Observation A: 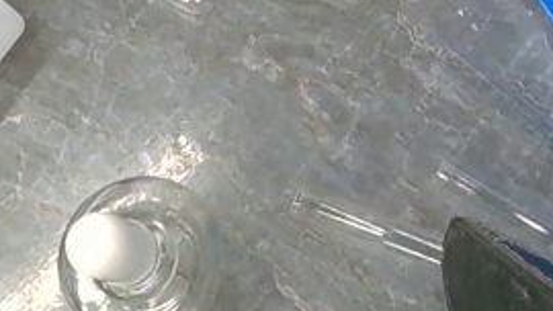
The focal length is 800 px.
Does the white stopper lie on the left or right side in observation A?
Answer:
left
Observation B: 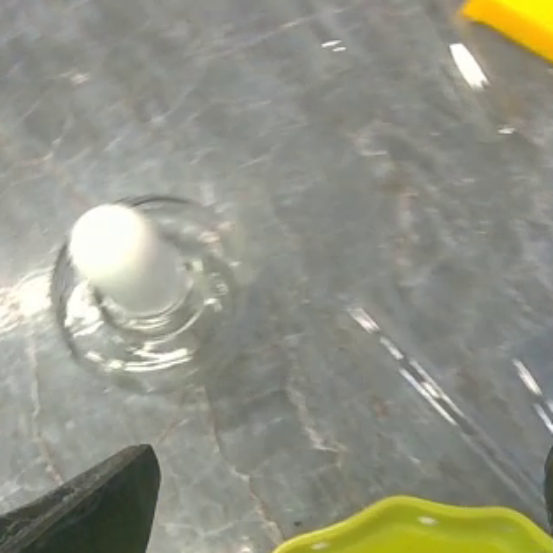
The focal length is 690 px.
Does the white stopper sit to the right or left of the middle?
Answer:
left
